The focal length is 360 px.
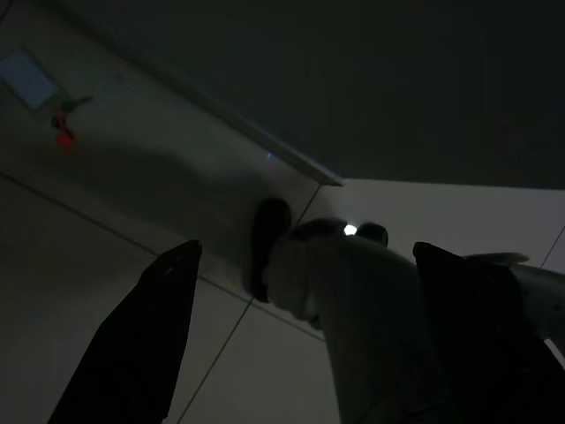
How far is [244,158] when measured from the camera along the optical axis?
60.5 centimetres

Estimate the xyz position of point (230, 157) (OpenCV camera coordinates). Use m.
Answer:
(-0.091, -0.088, 0.600)

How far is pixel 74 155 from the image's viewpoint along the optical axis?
0.552 metres

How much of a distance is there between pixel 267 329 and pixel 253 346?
0.039m

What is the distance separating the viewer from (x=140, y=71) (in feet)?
1.813

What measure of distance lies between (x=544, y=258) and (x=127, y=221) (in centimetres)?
83.7

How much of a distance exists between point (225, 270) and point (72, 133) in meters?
0.322

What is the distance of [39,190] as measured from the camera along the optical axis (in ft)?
1.803

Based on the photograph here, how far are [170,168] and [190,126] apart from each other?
2.92 inches

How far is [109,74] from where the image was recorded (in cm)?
54.6

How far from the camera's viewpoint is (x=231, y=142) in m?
0.597

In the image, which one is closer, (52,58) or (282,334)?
(52,58)

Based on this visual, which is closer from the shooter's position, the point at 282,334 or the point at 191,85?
the point at 191,85

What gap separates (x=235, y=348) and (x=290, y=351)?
103mm

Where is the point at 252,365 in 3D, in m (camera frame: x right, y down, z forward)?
(-0.060, 0.283, 0.659)

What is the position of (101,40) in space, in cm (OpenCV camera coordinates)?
(-26.3, -24.5, 51.3)

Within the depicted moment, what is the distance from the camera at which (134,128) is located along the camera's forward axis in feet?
1.851

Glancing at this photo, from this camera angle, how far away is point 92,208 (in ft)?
1.870

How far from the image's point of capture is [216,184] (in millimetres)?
602
